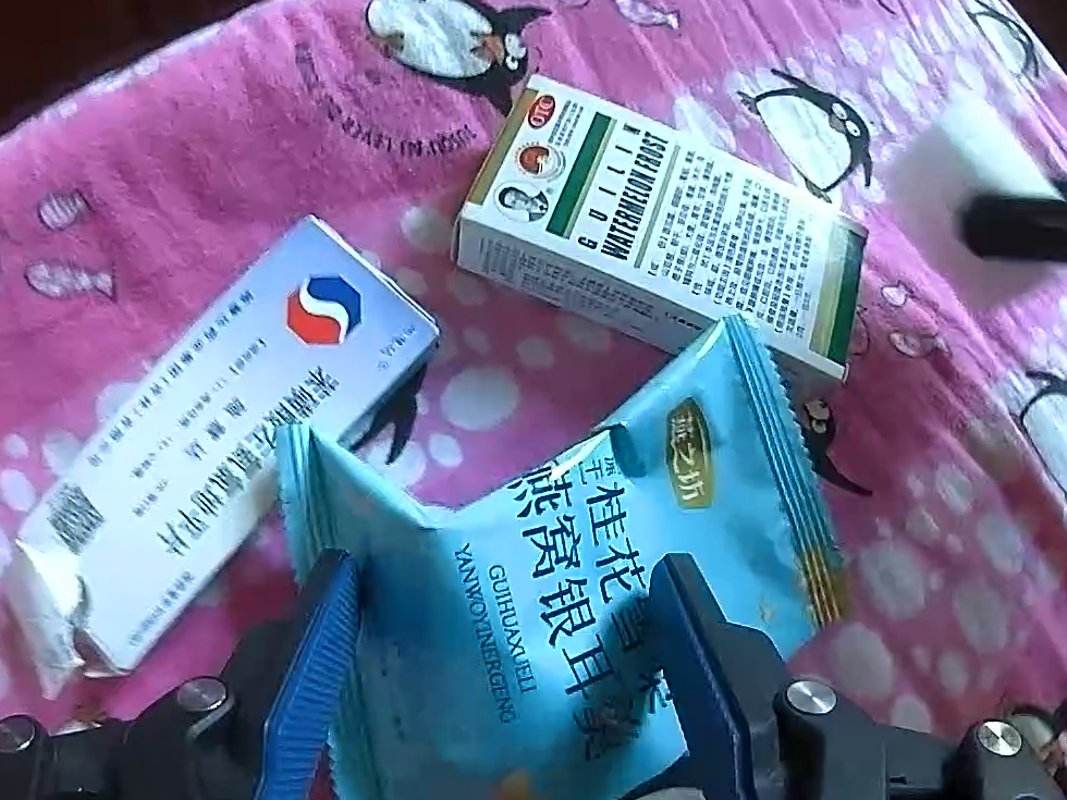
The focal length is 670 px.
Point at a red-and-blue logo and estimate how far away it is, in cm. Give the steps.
Position in the image: (322, 309)
Opposite edges: (286, 310), (360, 310)
Size in the image = 360 − 286 = 74 px
Real size ≈ 1.8 cm
Distance = focal length × real size ÷ size in the image = 670 × 1.8 ÷ 74 = 16.3 cm
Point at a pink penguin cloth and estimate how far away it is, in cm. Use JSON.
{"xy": [1047, 477], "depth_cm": 16.9}
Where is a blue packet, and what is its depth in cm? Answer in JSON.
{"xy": [503, 684], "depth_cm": 10.7}
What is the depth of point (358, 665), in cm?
12.0
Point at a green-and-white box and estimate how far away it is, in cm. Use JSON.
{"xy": [624, 221], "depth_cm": 15.6}
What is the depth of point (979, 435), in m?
0.174
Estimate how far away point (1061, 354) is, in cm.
18.9
